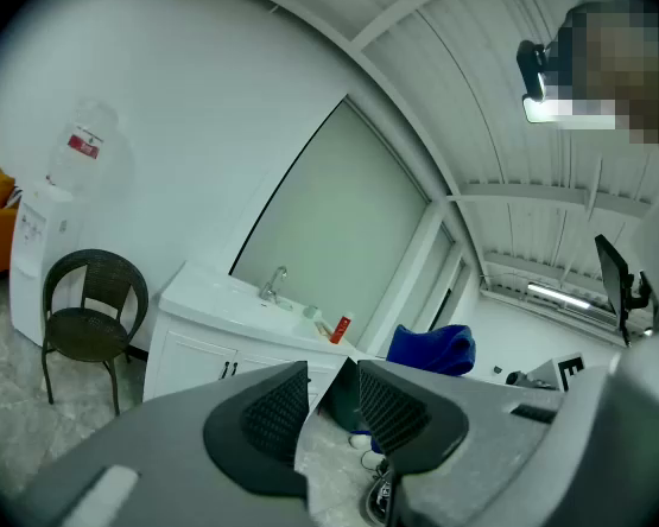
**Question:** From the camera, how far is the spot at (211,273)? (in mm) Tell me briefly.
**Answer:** The spot at (211,273) is at a depth of 988 mm.

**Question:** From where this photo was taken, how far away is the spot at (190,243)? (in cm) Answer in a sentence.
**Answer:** Measured from the camera, the spot at (190,243) is 90.5 cm away.

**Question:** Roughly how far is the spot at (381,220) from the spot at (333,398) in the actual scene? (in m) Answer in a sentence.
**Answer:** In the real scene, the spot at (381,220) and the spot at (333,398) are separated by 1.779 m, point to point.

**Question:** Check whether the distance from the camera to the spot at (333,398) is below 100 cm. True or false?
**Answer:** false

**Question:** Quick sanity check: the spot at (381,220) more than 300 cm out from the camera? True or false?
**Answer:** false

